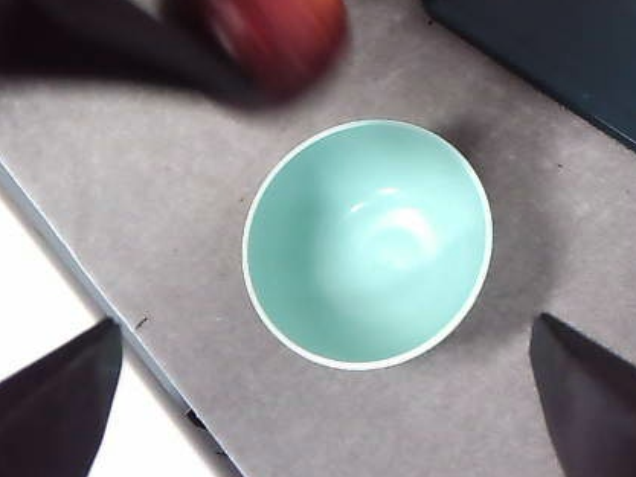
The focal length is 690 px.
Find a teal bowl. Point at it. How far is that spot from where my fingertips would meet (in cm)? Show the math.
Where the fingertips would meet: at (331, 338), depth ≈ 12.3 cm
Teal bowl: at (366, 235), depth ≈ 37.6 cm
Ahead = object depth - fingertip depth = 37.6 - 12.3 = 25.3 cm
Right of the fingertips ≈ 2.1 cm
Down from the fingertips ≈ 0.5 cm
Distance = √(ahead² + right² + down²) = √(25.3² + 2.1² + 0.5²) = 25.4 cm
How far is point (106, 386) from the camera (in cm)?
11.4
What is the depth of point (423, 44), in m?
0.411
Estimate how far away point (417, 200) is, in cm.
36.7
